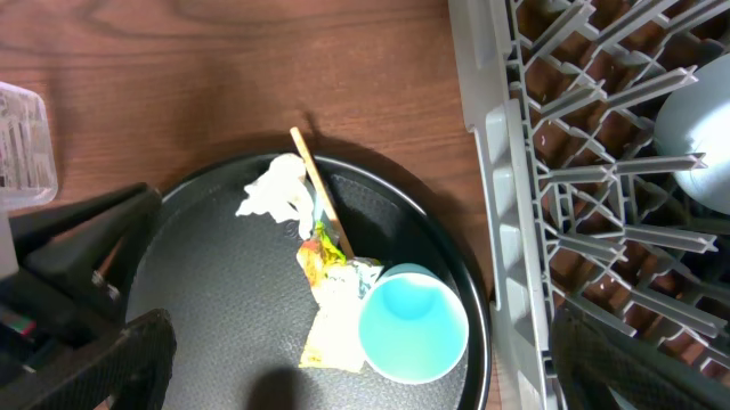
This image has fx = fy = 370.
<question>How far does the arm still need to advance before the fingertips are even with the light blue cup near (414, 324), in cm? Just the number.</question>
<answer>17.3</answer>
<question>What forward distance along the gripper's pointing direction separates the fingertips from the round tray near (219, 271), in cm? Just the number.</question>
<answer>22.0</answer>
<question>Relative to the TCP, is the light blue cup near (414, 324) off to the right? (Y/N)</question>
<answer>Y.</answer>
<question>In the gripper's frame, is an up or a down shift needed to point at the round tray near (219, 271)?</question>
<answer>down</answer>
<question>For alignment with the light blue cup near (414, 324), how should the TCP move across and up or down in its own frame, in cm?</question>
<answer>right by 4.4 / down by 15.4</answer>
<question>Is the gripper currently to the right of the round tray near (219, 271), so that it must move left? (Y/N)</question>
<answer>Y.</answer>
